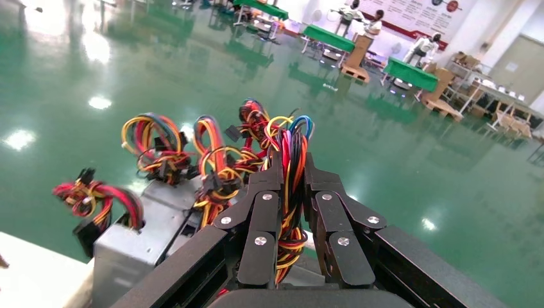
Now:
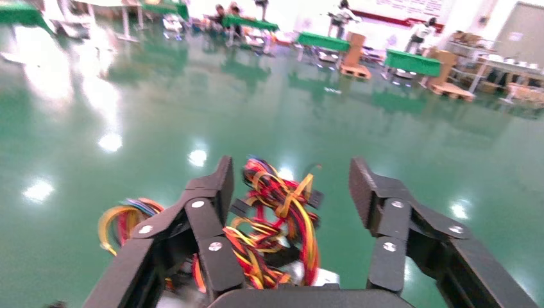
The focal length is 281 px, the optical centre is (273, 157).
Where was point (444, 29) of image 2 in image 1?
[447, 47]
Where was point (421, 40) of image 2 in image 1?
[424, 54]
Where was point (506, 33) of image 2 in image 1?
[503, 62]
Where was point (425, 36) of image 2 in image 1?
[427, 51]
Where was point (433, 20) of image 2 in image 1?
[438, 36]
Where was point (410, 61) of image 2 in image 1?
[409, 73]
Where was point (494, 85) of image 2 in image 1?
[483, 110]
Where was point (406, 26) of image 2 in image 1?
[411, 38]
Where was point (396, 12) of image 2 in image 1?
[405, 22]
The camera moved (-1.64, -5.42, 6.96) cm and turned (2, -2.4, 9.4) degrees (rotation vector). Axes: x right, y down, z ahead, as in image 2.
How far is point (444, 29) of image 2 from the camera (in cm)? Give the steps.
Match in image 1: (447, 47)
Lens distortion: small
Corrected for the turn = (447, 47) rotated by (-2, 2.4, -9.4) degrees = (441, 27)
Disparity in x = 441 - 444 = -3 px, too small to triangulate
Estimated depth: about 554.7 cm
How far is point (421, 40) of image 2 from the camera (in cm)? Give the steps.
Match in image 1: (424, 54)
Lens distortion: small
Corrected for the turn = (424, 54) rotated by (-2, 2.4, -9.4) degrees = (419, 38)
Disparity in x = 419 - 421 = -2 px, too small to triangulate
Estimated depth: about 548.8 cm
